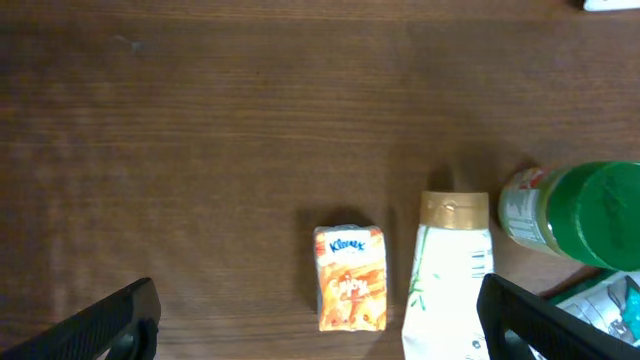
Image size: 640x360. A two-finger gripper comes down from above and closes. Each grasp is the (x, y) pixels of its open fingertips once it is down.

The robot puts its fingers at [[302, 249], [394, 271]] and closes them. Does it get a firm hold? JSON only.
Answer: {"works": true}

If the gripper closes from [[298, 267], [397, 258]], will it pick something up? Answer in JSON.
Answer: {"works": true}

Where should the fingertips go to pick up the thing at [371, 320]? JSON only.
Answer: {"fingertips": [[302, 276], [395, 270]]}

